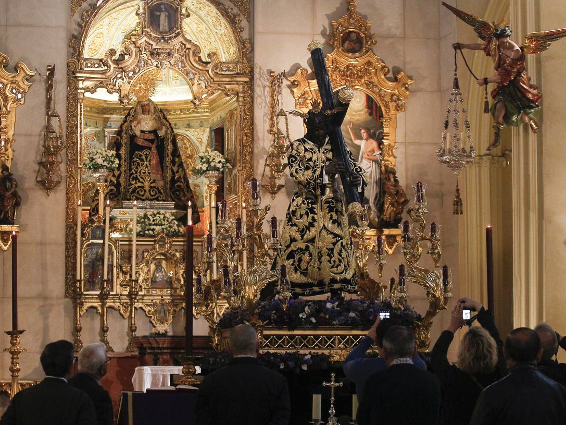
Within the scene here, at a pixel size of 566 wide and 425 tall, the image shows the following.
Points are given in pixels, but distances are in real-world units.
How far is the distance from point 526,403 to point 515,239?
6640 mm

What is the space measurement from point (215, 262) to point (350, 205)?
502 cm

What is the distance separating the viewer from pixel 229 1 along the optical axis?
49.7 ft

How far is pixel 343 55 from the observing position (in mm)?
15130

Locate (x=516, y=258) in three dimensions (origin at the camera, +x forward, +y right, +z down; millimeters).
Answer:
(11369, 2602, 517)

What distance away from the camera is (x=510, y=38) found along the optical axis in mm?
11865

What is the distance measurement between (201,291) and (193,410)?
2.10 metres

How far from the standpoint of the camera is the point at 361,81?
15.2 meters

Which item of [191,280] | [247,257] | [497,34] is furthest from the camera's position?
[247,257]

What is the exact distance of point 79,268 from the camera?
46.8ft

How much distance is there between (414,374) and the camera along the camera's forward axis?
5709mm

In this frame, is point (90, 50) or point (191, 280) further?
point (90, 50)

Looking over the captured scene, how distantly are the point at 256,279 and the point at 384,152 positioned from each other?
6.62 metres

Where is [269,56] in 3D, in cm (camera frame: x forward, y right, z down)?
(1502, -20, -231)

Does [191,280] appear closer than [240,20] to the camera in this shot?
Yes

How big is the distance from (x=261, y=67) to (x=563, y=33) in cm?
526

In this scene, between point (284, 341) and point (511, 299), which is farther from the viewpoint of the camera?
point (511, 299)

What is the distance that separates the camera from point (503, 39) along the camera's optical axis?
441 inches

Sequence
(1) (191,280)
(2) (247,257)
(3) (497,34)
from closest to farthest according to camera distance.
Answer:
(1) (191,280) < (3) (497,34) < (2) (247,257)

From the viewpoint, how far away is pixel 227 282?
8.60 m

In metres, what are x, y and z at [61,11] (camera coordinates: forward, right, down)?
(14.59, -3.19, -2.89)

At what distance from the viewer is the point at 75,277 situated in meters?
14.3

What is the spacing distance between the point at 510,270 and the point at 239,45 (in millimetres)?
5270
